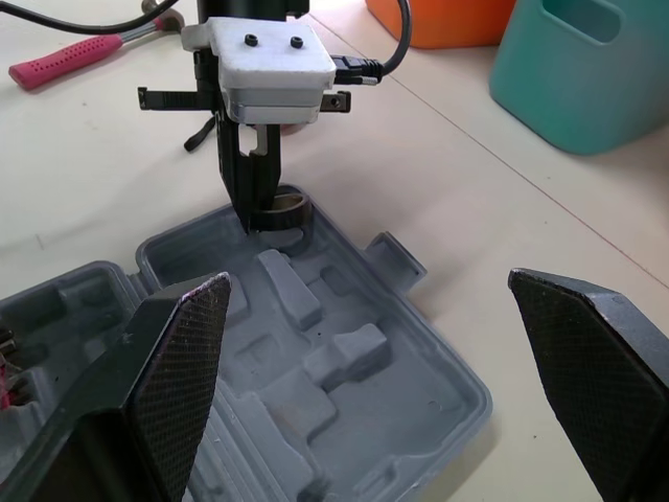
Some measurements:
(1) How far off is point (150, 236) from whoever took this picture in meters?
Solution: 0.27 metres
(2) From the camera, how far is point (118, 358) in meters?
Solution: 0.06 metres
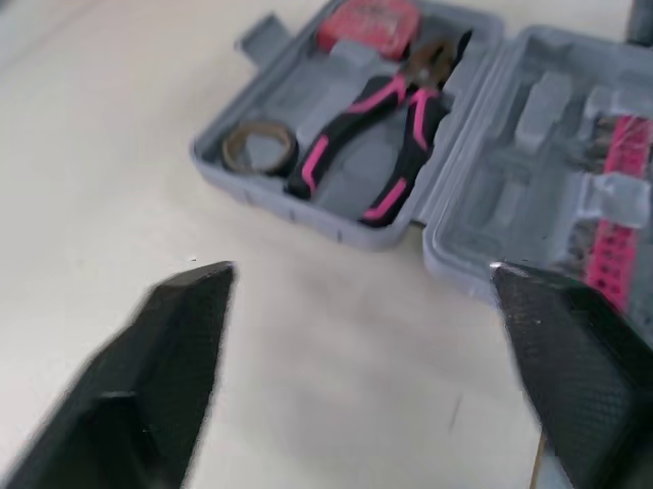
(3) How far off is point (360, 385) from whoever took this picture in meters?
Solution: 0.16 metres
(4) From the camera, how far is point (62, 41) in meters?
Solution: 0.30 metres
